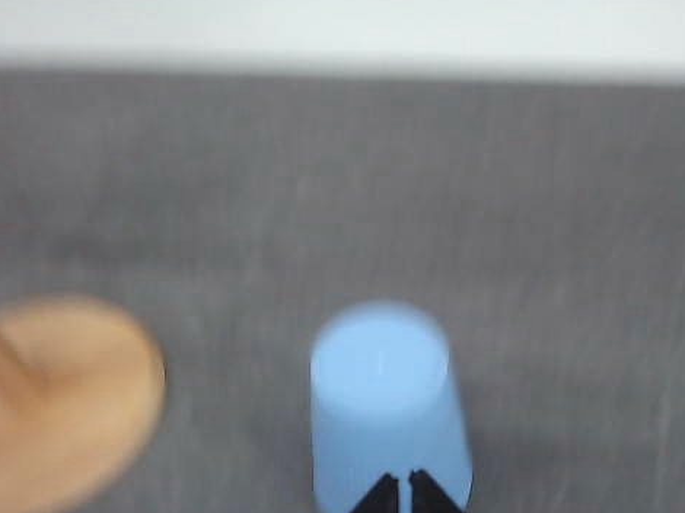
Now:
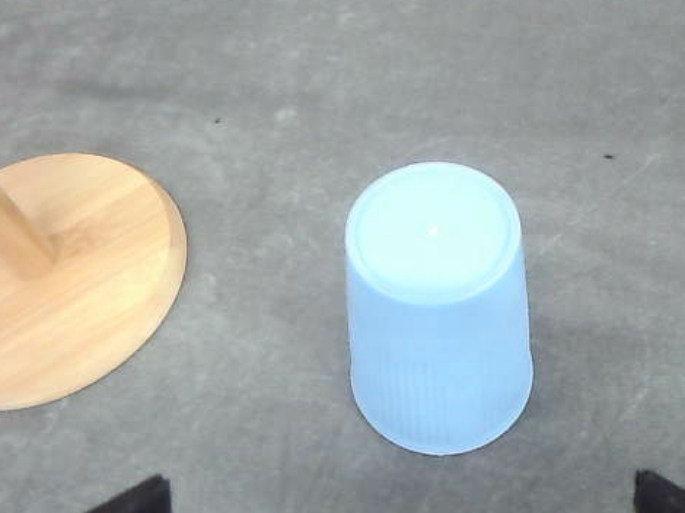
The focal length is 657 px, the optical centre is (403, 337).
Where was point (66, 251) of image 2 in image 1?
[55, 383]
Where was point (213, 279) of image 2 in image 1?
[189, 405]
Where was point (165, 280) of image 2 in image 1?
[146, 407]
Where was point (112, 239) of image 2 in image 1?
[100, 373]
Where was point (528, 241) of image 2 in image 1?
[462, 364]
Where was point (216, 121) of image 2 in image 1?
[192, 274]
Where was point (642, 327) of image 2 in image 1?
[560, 432]
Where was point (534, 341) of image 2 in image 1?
[471, 448]
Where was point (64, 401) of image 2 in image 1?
out of view
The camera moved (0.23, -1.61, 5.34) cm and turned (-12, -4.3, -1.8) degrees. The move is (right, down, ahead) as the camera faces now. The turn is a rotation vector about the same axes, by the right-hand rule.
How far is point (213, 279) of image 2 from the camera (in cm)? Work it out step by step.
Same point in image 1: (189, 405)
Lens distortion: small
With the camera's turn undone = (189, 405) rotated by (12, 4.3, 1.8) degrees = (242, 261)
Parallax in x = 242 − 213 = 29 px
Pixels from centre = 242 − 403 = -161 px
Depth = (focal length × move right − pixels from centre × move ahead) / parallax = (657 × 0.23 − (-161) × 5.34) / 29 = (151.11 − (-859.74)) / 29 = 1010.85 / 29 = 34.9 cm
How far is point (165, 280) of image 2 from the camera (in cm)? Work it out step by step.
Same point in image 1: (146, 407)
Lens distortion: small
With the camera's turn undone = (146, 407) rotated by (12, 4.3, 1.8) degrees = (201, 262)
Parallax in x = 201 − 165 = 36 px
Pixels from centre = 201 − 403 = -202 px
Depth = (focal length × move right − pixels from centre × move ahead) / parallax = (657 × 0.23 − (-202) × 5.34) / 36 = (151.11 − (-1078.68)) / 36 = 1229.79 / 36 = 34.2 cm
